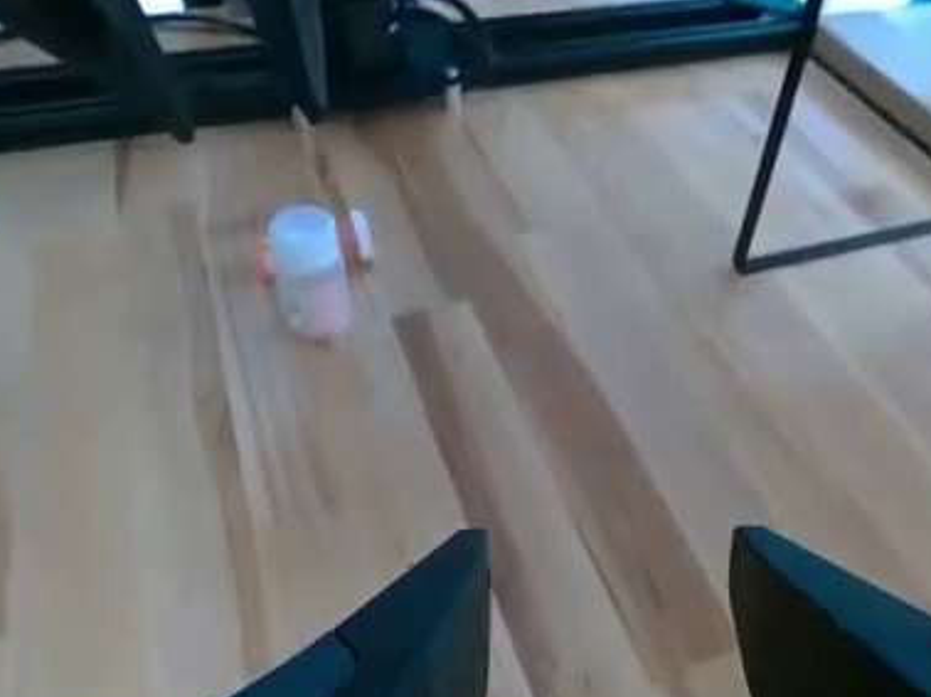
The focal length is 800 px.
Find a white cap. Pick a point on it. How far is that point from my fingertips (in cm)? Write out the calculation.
Where the fingertips would meet: pixel (626, 558), depth ~ 10.9 cm
White cap: pixel (304, 235), depth ~ 37.9 cm
Forward = object depth - fingertip depth = 37.9 - 10.9 = 27.0 cm
Right of the fingertips ~ -12.7 cm
Down from the fingertips ~ -10.7 cm
Straight-line distance = sqrt(forward**2 + right**2 + down**2) = sqrt(27.0**2 + (-12.7)**2 + (-10.7)**2) = 31.7 cm
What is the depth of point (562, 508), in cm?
35.8
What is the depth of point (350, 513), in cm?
34.9
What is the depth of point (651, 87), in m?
0.617
